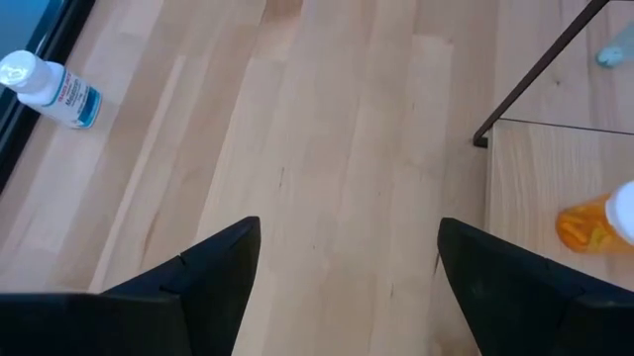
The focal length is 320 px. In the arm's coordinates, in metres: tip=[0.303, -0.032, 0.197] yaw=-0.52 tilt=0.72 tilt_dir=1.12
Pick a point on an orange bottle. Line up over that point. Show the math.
Orange bottle: at (595, 223)
Going straight down, the gripper lands at: (345, 280)
Offset right in the image: about 0.173 m
Offset up in the image: about 0.029 m
Image right, in the arm's axes = (cos(yaw), sin(yaw)) = (cos(-0.52), sin(-0.52)) = (0.868, -0.497)
Image up, in the arm's axes = (-sin(yaw), cos(yaw)) = (0.497, 0.868)
Move = offset right * image right + offset up * image up = 0.173 * (0.868, -0.497) + 0.029 * (0.497, 0.868) = (0.165, -0.061) m
Goal = tip + move = (0.303, -0.032) + (0.165, -0.061) = (0.468, -0.093) m
Length of the move = sqrt(0.165^2 + (-0.061)^2) = 0.176 m
Lined up already (within 0.02 m)? 0.176 >= 0.02, so no
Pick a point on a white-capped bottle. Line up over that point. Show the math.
White-capped bottle: at (53, 92)
Going straight down, the gripper lands at: (345, 280)
Offset right in the image: about -0.297 m
Offset up in the image: about 0.185 m
Image right, in the arm's axes = (cos(yaw), sin(yaw)) = (cos(-0.52), sin(-0.52)) = (0.868, -0.497)
Image up, in the arm's axes = (-sin(yaw), cos(yaw)) = (0.497, 0.868)
Move = offset right * image right + offset up * image up = -0.297 * (0.868, -0.497) + 0.185 * (0.497, 0.868) = (-0.166, 0.308) m
Goal = tip + move = (0.303, -0.032) + (-0.166, 0.308) = (0.137, 0.276) m
Length of the move = sqrt((-0.166)^2 + 0.308^2) = 0.350 m
Lined up already (within 0.02 m)? 0.350 >= 0.02, so no
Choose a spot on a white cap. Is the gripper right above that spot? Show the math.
White cap: at (25, 70)
Going straight down, the gripper lands at: (345, 280)
Offset right in the image: about -0.306 m
Offset up in the image: about 0.191 m
Image right, in the arm's axes = (cos(yaw), sin(yaw)) = (cos(-0.52), sin(-0.52)) = (0.868, -0.497)
Image up, in the arm's axes = (-sin(yaw), cos(yaw)) = (0.497, 0.868)
Move = offset right * image right + offset up * image up = -0.306 * (0.868, -0.497) + 0.191 * (0.497, 0.868) = (-0.171, 0.318) m
Goal = tip + move = (0.303, -0.032) + (-0.171, 0.318) = (0.132, 0.286) m
Length of the move = sqrt((-0.171)^2 + 0.318^2) = 0.361 m
Lined up (within 0.02 m)? 0.361 >= 0.02, so no
